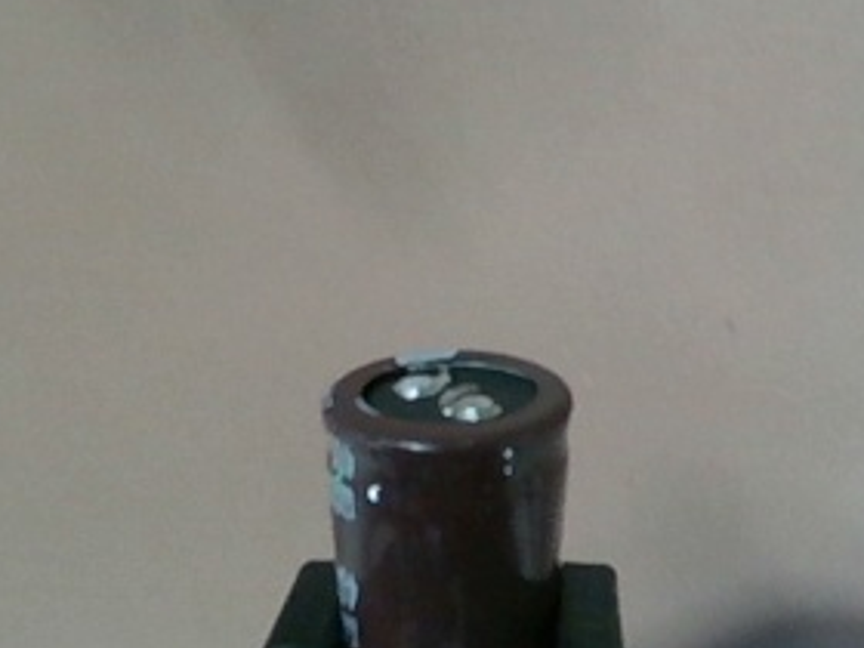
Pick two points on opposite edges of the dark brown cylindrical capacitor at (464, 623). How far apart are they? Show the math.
Real size ≈ 2.6 cm
Edge pixels: (344, 623), (556, 623)
Apparent size = 556 − 344 = 212 px
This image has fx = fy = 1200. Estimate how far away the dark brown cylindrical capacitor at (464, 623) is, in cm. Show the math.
Depth = focal length × real size / apparent size = 1200 × 2.6 / 212 = 14.7 cm
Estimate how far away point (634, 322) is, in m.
0.307
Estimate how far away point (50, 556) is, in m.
0.350
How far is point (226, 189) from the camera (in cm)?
32.2
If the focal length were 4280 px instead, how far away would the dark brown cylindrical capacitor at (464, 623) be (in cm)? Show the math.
Depth = focal length × real size / apparent size = 4280 × 2.6 / 212 = 52.5 cm
